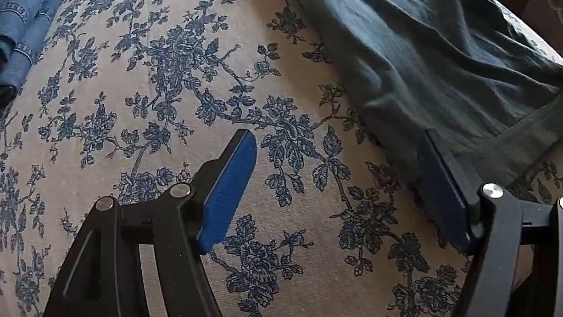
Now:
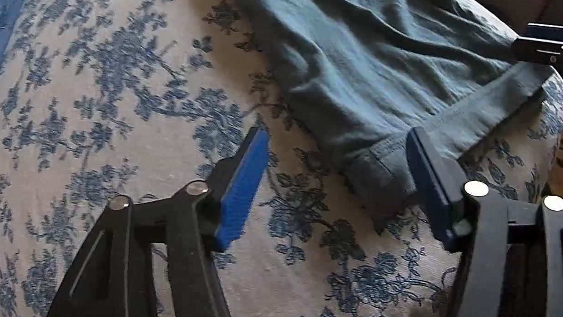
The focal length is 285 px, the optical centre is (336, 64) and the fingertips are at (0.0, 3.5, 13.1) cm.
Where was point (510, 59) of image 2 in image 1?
[560, 84]
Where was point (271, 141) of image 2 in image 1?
[343, 154]
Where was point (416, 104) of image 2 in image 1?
[480, 124]
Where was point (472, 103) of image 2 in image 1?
[528, 125]
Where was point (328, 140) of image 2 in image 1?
[400, 155]
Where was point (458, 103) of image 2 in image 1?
[516, 125]
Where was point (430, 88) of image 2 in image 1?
[491, 110]
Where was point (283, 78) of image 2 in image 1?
[355, 91]
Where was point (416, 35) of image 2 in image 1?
[477, 56]
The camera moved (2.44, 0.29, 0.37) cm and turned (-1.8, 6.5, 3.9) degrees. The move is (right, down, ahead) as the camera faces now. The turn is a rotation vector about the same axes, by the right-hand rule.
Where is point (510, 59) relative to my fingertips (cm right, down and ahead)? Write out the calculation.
Same point in image 1: (560, 84)
Lens distortion: too large to triangulate
Depth by eye ≈ 20.5 cm
Right of the camera ≈ 14.5 cm
Down from the camera ≈ -0.4 cm
From the fingertips = (right, down, depth) - fingertips = (14.5, -0.4, 20.5) - (0.0, 3.5, 13.1) = (14.5, -3.9, 7.4) cm
Is that point where the fingertips would close? no
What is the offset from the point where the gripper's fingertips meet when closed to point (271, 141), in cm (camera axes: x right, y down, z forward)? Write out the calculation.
Same point in image 1: (343, 154)
Lens distortion: too large to triangulate
Depth by eye ≈ 14.4 cm
Right of the camera ≈ -3.4 cm
Down from the camera ≈ 4.1 cm
From the fingertips = (right, down, depth) - fingertips = (-3.4, 4.1, 14.4) - (0.0, 3.5, 13.1) = (-3.4, 0.6, 1.3) cm
Is that point where the fingertips would close? maybe
